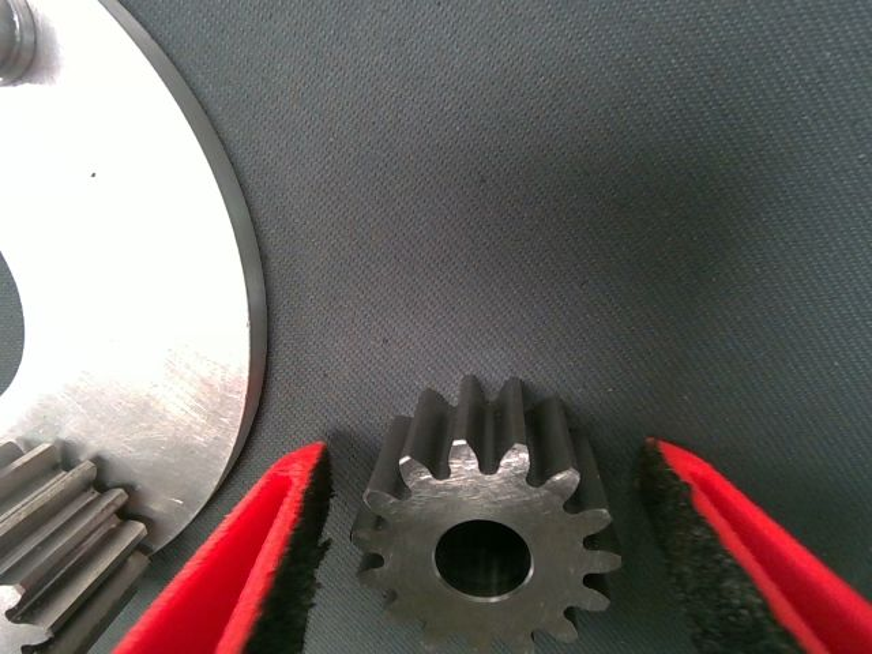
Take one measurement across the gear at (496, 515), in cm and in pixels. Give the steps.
Actual size ≈ 3.7 cm
Endpoints: (364, 551), (601, 487)
Size in pixels = √((601 − 364)² + (551 − 487)²) = 245 px
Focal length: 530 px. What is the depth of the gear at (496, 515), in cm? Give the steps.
Distance = focal length × actual size ÷ size in pixels = 530 × 3.7 ÷ 245 = 8.0 cm
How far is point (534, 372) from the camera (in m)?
0.094
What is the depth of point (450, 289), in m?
0.091
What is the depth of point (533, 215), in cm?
8.6
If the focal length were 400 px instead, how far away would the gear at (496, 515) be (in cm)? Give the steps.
Distance = focal length × actual size ÷ size in pixels = 400 × 3.7 ÷ 245 = 6.0 cm
